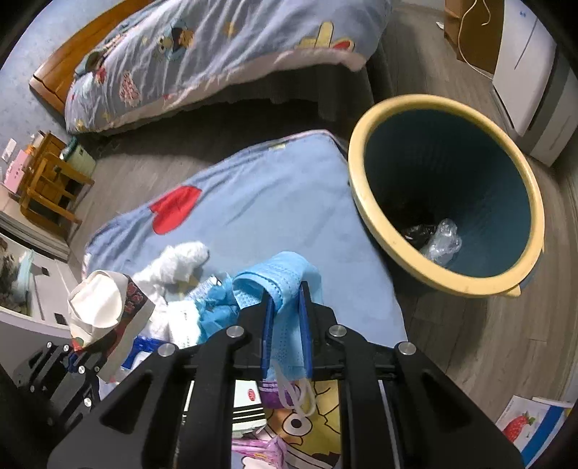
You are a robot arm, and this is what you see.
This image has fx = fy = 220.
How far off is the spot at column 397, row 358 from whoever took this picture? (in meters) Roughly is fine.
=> 0.06 meters
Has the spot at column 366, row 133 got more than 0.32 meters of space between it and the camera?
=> Nope
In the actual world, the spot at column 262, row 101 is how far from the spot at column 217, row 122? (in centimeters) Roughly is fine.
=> 18 centimeters
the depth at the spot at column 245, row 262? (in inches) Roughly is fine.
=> 9 inches
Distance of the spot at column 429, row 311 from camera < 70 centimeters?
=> Yep
